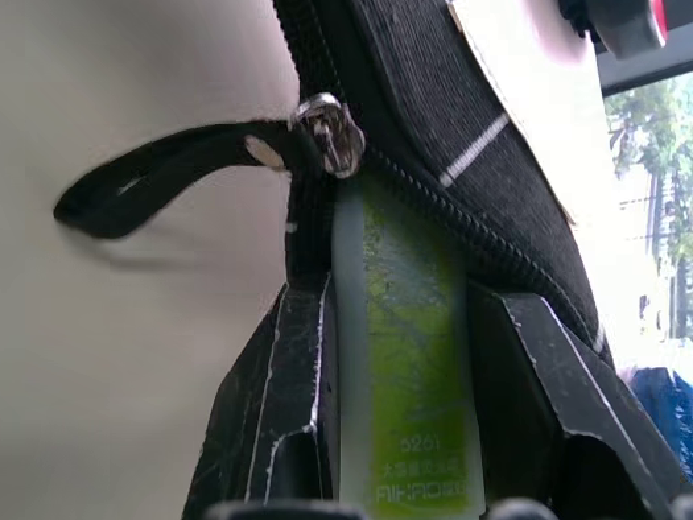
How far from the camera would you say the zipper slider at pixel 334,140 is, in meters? It's about 0.085 m away.
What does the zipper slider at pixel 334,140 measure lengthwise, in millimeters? Approximately 14 mm.
